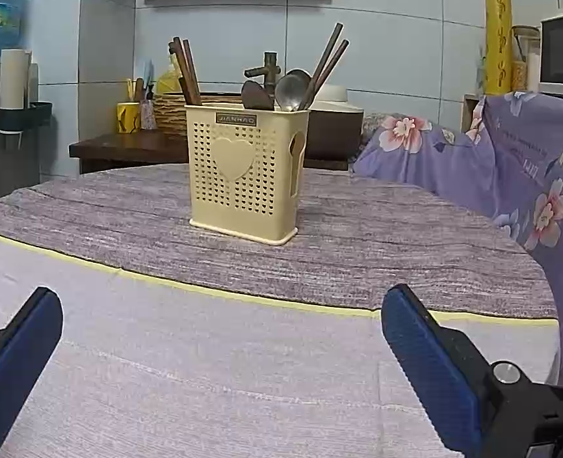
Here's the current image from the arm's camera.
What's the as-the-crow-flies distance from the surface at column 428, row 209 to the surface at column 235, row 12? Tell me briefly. Somewhere around 1.090 m.
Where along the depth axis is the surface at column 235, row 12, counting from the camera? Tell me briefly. Maybe 1.300 m.
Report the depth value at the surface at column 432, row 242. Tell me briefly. Roughly 0.491 m.
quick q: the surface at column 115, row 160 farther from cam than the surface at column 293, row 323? Yes
